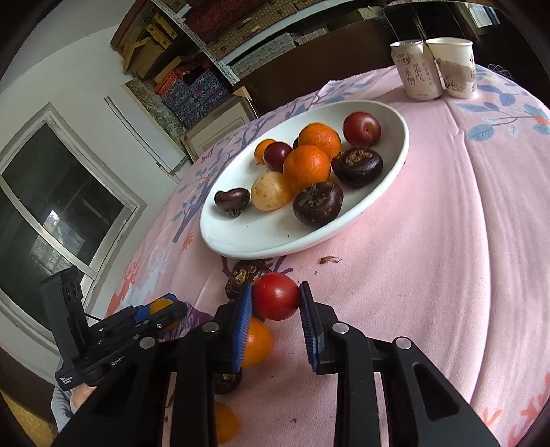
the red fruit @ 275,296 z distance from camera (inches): 4.4
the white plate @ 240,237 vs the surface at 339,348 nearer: surface at 339,348
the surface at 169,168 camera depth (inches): 52.9
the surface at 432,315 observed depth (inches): 3.5
